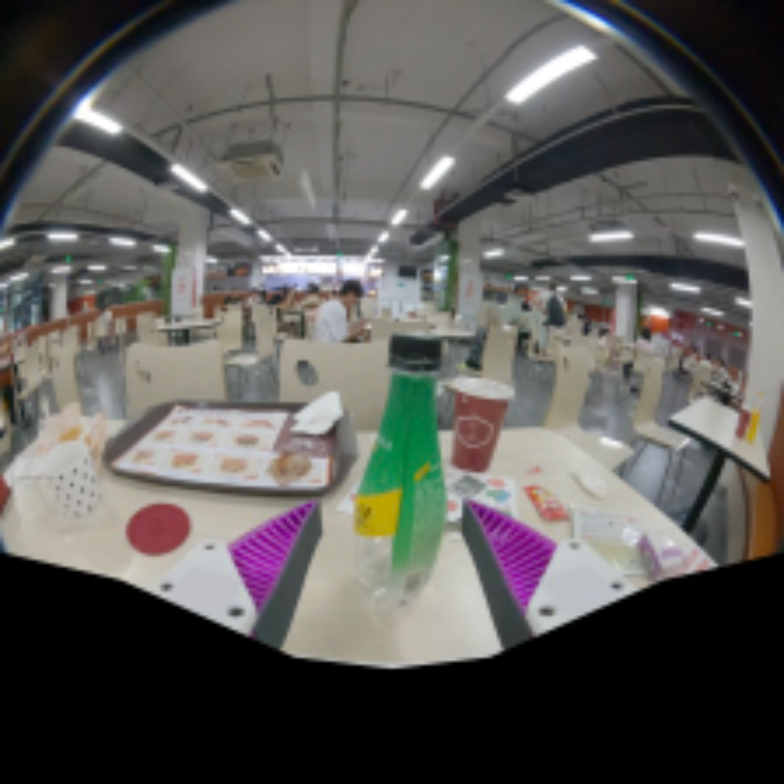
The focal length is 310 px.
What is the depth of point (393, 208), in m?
6.00
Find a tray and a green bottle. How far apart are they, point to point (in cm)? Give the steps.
Tray: pixel (218, 446), depth ≈ 41.4 cm
Green bottle: pixel (407, 484), depth ≈ 16.5 cm
Gap in the image plane ≈ 28.2 cm
Depth gap = 41.4 − 16.5 = 24.9 cm
Total distance = √(gap in the image plane² + depth gap²) = √(28.2² + 24.9²) = 37.6 cm
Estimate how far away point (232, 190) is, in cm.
432.5
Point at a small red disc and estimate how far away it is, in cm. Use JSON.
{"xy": [159, 530], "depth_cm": 22.7}
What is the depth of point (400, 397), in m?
0.16
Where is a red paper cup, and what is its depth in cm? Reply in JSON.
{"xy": [477, 421], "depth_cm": 40.2}
